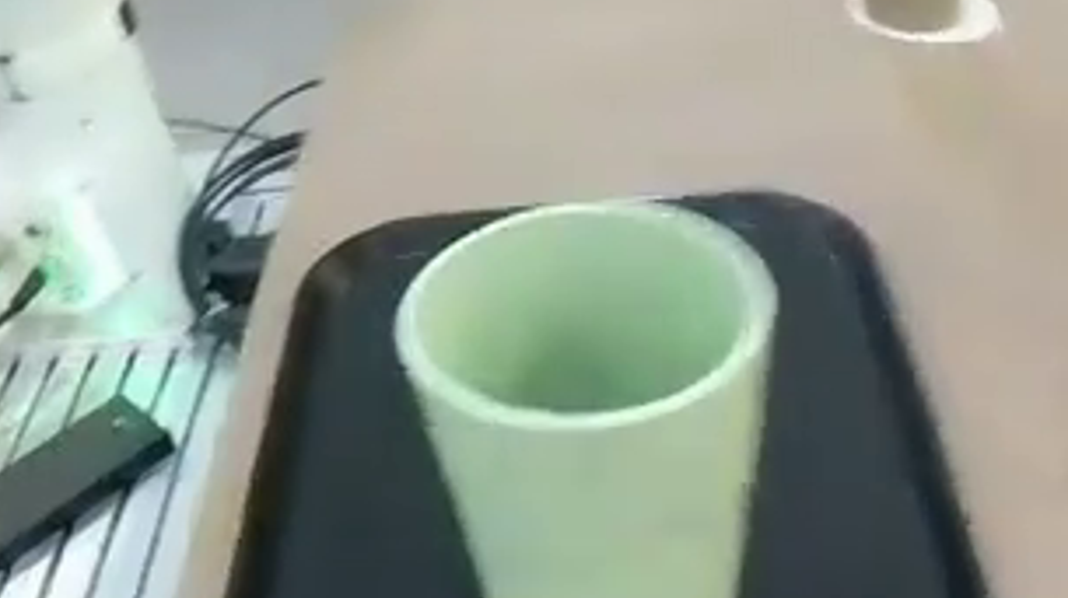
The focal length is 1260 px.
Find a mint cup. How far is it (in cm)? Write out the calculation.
Location: (583, 344)
Opposite edges: (462, 530), (761, 429)
Size in the image = sqrt((761 - 462)**2 + (530 - 429)**2) = 316 px
Physical size ~ 7.9 cm
Distance from the camera = focal length * physical size / size in the image = 1260 * 7.9 / 316 = 31.5 cm
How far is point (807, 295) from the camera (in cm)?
54.2
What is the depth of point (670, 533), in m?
0.30
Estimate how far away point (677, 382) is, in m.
0.34
